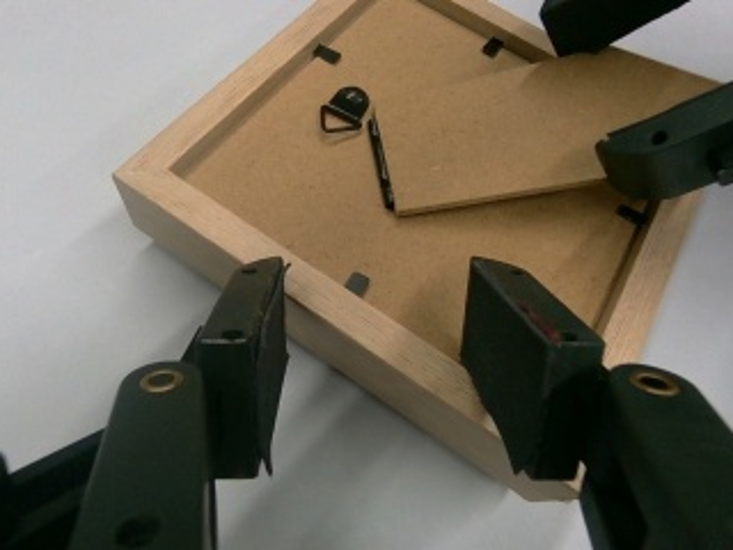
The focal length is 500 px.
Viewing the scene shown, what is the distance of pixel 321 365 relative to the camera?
0.130m

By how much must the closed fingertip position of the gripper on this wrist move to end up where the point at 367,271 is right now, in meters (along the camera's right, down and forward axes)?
(-0.001, -0.008, 0.002)

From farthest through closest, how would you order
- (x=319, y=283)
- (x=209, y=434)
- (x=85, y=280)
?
1. (x=85, y=280)
2. (x=319, y=283)
3. (x=209, y=434)

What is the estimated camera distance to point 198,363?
0.219 feet

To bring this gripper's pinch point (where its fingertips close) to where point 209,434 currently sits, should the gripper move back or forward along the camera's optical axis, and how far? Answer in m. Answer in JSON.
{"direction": "back", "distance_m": 0.053}

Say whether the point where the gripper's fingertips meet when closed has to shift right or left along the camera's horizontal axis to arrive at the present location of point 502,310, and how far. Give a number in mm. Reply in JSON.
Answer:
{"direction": "right", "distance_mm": 20}

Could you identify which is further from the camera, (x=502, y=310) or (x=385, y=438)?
(x=385, y=438)

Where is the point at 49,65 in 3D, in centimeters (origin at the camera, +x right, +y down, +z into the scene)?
(-10.6, -7.0, 15.7)

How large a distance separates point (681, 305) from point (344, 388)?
0.110 meters

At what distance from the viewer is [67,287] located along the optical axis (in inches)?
4.95

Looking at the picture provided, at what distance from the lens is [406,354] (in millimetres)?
104

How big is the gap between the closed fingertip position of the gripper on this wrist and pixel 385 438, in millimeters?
36

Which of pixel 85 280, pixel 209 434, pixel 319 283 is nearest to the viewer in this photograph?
pixel 209 434

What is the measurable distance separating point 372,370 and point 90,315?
75 millimetres

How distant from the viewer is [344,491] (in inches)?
4.62

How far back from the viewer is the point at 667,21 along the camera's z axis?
0.230m

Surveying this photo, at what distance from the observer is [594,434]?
0.220 feet

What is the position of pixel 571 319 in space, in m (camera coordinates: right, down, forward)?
(0.028, 0.006, 0.071)

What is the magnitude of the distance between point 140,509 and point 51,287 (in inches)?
4.08

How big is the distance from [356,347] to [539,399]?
0.045 meters

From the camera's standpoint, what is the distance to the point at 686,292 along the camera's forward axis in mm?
164

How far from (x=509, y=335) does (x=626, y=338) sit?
0.172 ft

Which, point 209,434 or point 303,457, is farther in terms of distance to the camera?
point 303,457

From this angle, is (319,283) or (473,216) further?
(473,216)

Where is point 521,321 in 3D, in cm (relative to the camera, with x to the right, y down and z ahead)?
(2.2, 0.7, 7.2)

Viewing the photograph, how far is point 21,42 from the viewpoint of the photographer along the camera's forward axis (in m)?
0.159
